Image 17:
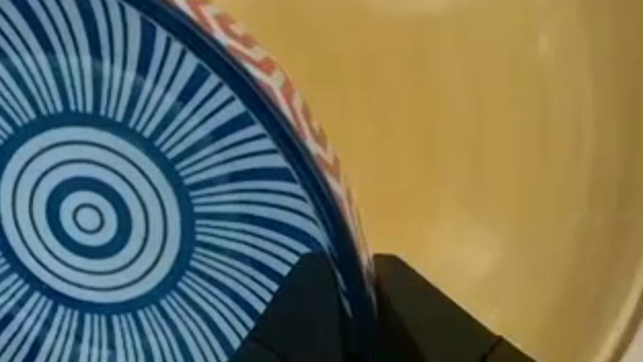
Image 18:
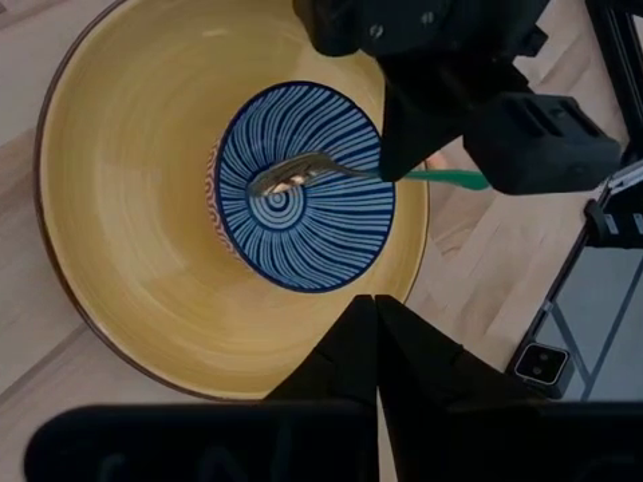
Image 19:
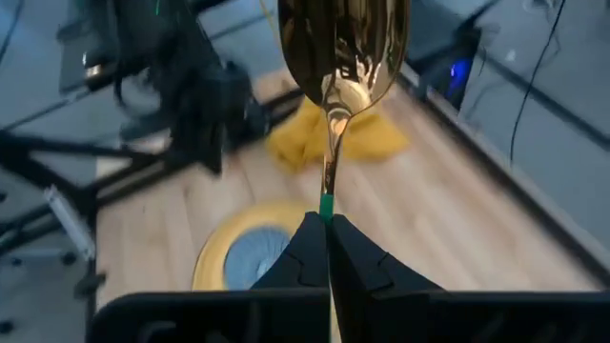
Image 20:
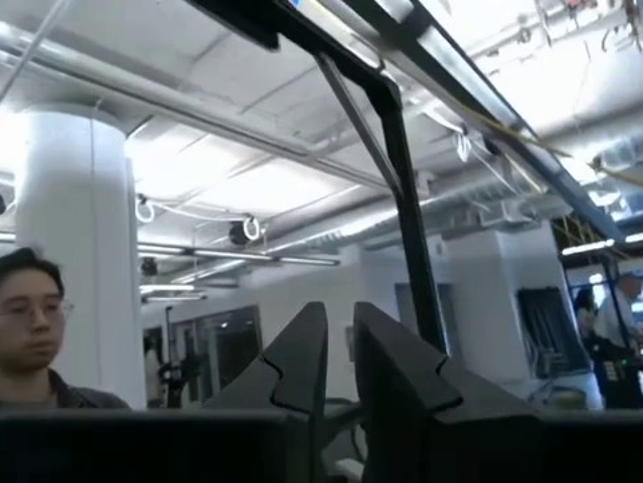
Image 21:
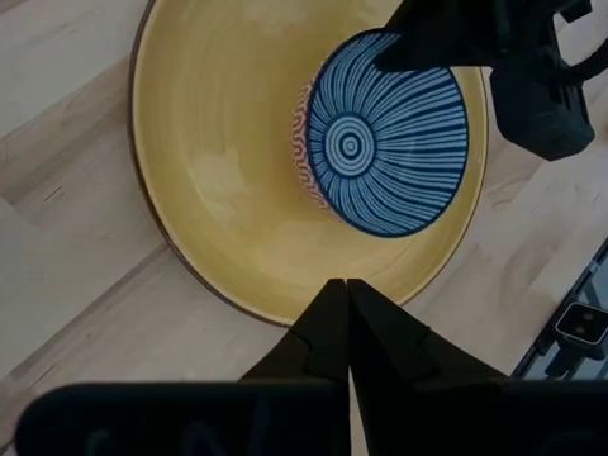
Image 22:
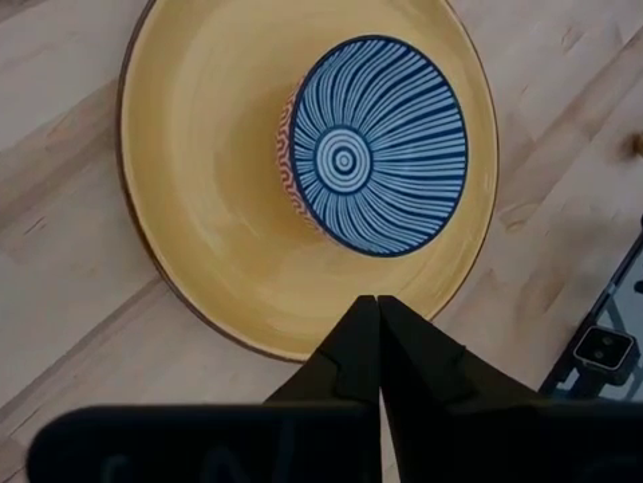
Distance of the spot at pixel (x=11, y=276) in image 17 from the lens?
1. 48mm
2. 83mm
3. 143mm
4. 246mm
3.
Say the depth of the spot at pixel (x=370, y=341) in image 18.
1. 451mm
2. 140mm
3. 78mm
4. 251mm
3.
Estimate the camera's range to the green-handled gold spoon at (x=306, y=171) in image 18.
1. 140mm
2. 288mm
2.
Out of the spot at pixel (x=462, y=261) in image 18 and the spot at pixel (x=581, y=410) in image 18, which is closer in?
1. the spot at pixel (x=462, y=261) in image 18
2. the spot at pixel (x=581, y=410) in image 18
2.
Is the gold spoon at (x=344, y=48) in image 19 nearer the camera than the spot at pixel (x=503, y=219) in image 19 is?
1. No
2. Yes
2.
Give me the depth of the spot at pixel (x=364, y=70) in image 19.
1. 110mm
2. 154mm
1.
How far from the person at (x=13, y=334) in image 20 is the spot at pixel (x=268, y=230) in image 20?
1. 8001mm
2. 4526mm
2.
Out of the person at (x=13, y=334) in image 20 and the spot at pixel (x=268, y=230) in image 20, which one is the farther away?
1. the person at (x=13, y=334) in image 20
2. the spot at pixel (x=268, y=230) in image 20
2.
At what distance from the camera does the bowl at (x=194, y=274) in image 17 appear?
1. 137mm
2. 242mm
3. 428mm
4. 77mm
1.
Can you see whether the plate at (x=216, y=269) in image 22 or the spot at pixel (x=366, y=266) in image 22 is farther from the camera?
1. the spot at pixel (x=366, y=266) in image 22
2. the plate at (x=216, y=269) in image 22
1.
